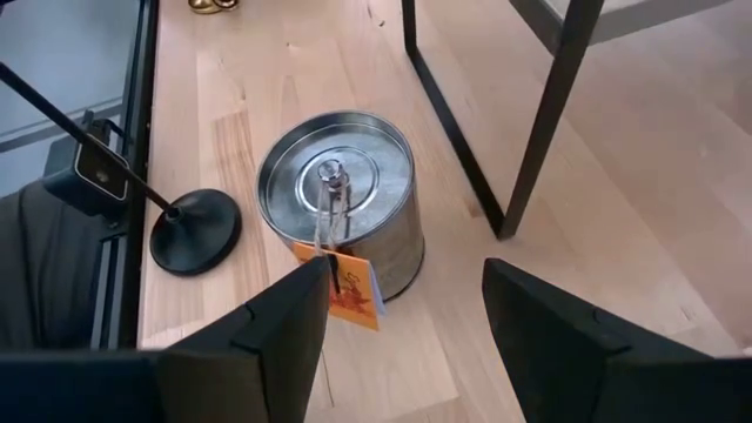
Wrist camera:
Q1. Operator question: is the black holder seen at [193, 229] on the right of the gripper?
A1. No

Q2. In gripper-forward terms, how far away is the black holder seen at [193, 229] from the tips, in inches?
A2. 5.9 inches

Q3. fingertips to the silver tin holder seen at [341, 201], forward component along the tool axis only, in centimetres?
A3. 6.6 centimetres

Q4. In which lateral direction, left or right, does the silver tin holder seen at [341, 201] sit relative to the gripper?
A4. Left

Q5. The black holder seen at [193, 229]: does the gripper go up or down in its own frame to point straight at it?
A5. Down

